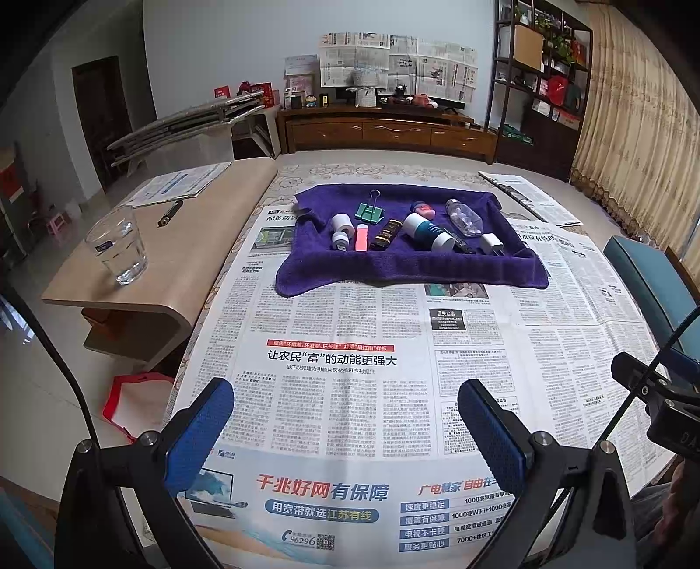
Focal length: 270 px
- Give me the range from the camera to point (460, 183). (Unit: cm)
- approx. 56.6 cm
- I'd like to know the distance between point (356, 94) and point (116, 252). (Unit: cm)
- approx. 212.0 cm
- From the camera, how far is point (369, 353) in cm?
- approx. 27.4 cm
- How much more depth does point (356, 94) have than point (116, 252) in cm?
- approx. 137.3 cm
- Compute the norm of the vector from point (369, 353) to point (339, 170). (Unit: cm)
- approx. 50.1 cm
